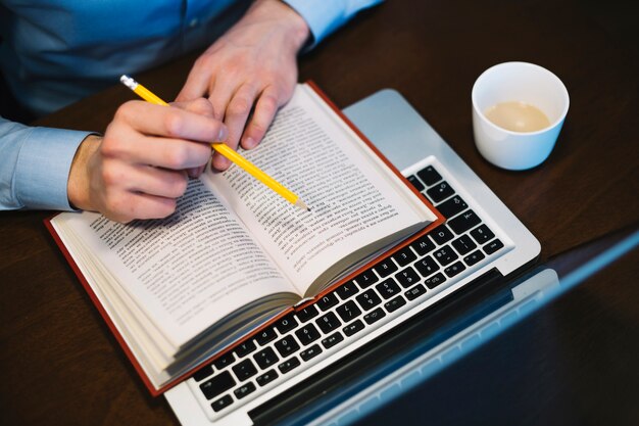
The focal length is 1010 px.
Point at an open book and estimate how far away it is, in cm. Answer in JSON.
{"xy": [243, 241], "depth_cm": 81.3}
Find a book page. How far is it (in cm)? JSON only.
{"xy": [182, 263], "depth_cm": 79.5}
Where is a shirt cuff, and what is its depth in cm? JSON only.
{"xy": [46, 168], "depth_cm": 85.2}
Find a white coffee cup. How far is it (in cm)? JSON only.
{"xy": [524, 92], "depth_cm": 88.4}
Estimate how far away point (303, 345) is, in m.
0.798
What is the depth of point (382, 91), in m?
0.937
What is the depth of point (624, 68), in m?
0.937
